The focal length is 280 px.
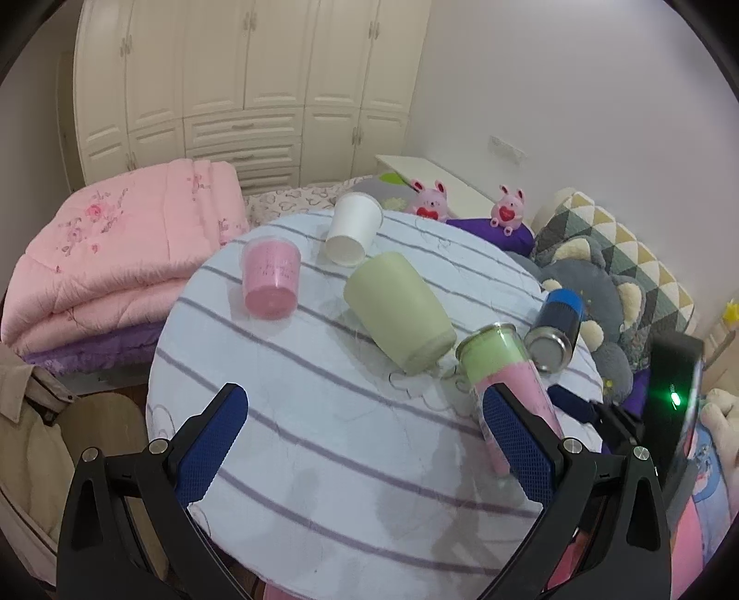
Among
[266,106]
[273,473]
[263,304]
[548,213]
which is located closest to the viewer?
[273,473]

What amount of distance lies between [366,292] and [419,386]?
10.1cm

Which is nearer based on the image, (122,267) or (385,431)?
(385,431)

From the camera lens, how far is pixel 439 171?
5.155ft

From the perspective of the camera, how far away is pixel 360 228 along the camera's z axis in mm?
348

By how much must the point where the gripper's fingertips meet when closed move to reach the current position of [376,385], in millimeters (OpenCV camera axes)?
(12, 40, 122)

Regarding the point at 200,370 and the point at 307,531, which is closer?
the point at 307,531

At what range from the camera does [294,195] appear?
142.5cm

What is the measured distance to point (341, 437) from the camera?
212 millimetres

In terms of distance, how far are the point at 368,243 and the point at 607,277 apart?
773mm

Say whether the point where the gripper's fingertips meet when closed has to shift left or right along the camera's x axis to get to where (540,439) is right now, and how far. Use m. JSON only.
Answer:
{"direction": "right", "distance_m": 0.055}

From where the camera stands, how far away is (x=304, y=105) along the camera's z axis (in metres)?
1.475

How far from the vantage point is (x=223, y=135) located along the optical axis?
1.398 meters

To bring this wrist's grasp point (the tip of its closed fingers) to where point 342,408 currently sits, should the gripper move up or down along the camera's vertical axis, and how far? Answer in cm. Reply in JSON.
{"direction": "down", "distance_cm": 5.5}

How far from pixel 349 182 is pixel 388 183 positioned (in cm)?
39.0

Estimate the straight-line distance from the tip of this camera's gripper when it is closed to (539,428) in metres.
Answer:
0.081

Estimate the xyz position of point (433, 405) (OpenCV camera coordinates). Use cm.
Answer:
(6.5, 9.3, 24.5)

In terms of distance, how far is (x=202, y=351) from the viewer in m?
0.245

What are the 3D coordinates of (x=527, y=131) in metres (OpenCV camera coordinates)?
(0.778, -0.817, 1.003)

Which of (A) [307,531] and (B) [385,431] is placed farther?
(B) [385,431]

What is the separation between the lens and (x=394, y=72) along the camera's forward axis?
1.482 metres

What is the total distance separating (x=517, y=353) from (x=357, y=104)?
197.6 centimetres

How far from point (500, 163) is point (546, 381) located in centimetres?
134.3

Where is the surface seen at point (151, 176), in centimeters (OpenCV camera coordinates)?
(-92.7, -55.7, 89.6)

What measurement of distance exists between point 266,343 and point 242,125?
5.734ft

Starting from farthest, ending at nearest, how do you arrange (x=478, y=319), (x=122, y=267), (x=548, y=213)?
(x=548, y=213) > (x=122, y=267) > (x=478, y=319)

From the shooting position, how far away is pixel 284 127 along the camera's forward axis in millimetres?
1534
